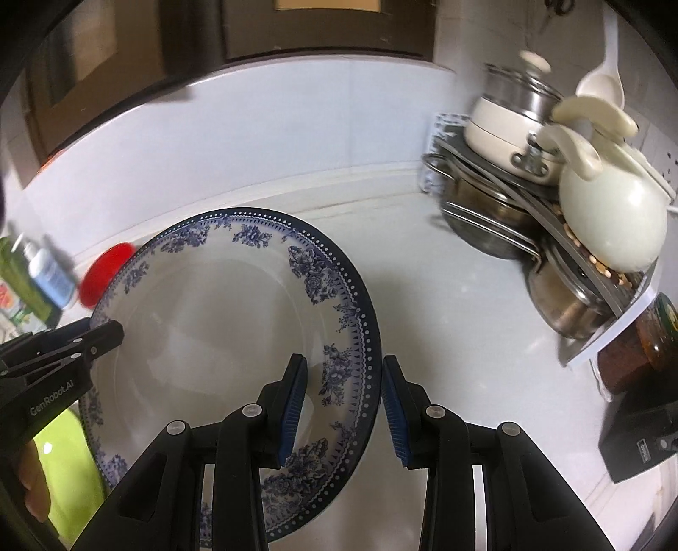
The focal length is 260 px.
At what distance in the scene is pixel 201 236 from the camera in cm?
15.8

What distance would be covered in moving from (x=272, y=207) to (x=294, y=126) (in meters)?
0.128

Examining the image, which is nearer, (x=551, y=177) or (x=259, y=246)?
(x=259, y=246)

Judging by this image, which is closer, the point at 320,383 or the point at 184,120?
the point at 320,383

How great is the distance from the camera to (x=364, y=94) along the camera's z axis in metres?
0.289

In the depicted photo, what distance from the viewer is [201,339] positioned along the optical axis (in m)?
0.136

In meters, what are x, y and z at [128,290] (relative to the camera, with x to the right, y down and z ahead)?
(-0.158, 0.000, 0.144)

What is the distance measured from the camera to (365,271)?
318 millimetres

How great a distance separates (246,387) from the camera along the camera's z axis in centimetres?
12.0

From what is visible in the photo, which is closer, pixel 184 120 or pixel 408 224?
pixel 184 120

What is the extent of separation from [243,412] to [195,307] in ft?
0.326

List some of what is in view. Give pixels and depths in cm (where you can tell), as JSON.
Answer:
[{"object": "corner rack", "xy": [546, 221], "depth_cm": 20.9}, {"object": "white tabletop", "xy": [458, 339], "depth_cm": 26.2}, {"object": "jar", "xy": [654, 334]}, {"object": "cream kettle", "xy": [610, 211]}, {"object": "cream pot", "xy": [504, 126], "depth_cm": 22.5}]

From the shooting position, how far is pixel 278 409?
0.251 ft

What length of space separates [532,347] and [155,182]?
0.545 meters

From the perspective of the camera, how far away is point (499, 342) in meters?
0.257

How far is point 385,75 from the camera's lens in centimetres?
27.0

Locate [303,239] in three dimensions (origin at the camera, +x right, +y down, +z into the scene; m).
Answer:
(-0.022, -0.029, 0.143)

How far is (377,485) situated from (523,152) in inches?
14.98
